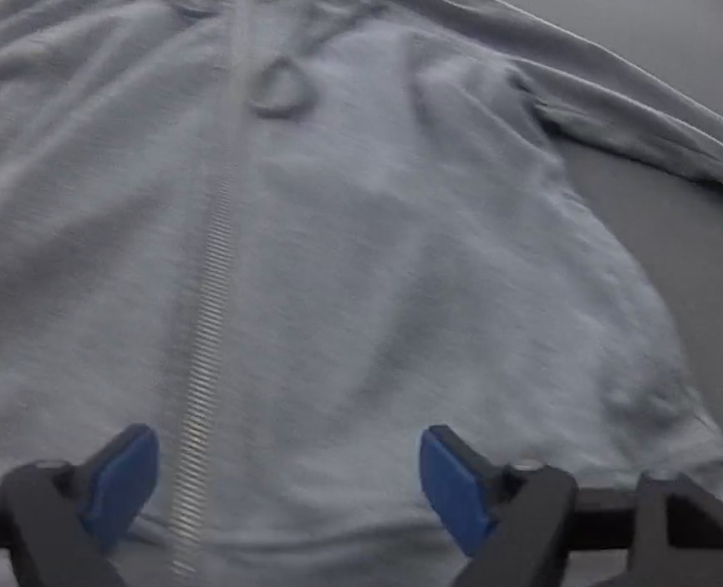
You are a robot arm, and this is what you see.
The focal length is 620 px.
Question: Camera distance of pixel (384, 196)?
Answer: 26.2 cm

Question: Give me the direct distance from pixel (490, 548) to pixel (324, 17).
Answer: 38.8 cm

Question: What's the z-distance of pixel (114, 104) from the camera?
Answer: 27.4 cm

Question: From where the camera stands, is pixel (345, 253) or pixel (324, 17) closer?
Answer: pixel (345, 253)

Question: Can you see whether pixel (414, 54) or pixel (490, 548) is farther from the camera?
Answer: pixel (414, 54)

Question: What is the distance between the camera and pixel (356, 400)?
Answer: 20.9 cm

